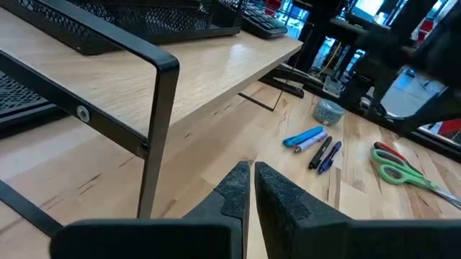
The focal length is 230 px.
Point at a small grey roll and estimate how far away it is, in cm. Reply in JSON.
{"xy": [328, 111], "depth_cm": 51.2}
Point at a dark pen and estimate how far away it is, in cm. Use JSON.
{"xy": [314, 162], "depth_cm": 37.2}
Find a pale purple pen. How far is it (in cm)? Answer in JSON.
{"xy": [322, 135], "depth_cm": 45.5}
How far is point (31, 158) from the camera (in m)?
0.231
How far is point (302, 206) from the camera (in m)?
0.064
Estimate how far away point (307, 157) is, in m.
0.393
